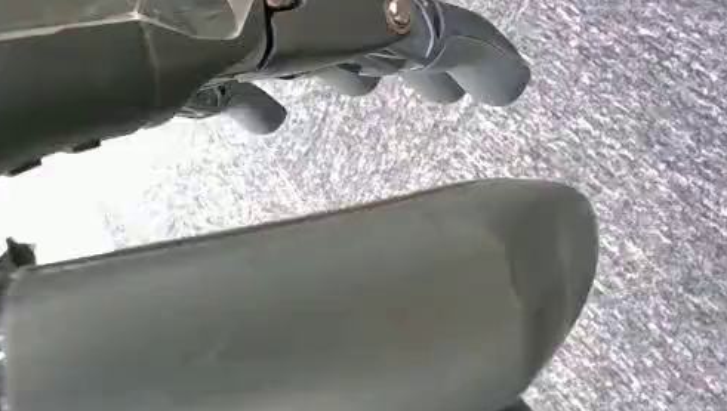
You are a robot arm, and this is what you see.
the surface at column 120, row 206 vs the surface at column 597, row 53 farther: The surface at column 120, row 206.
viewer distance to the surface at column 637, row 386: 0.561 m.
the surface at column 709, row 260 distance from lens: 0.522 m.
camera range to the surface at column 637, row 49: 0.571 m.
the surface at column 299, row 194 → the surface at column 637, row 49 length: 0.486 m.
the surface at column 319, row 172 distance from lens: 0.874 m.
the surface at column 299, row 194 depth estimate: 0.904 m.
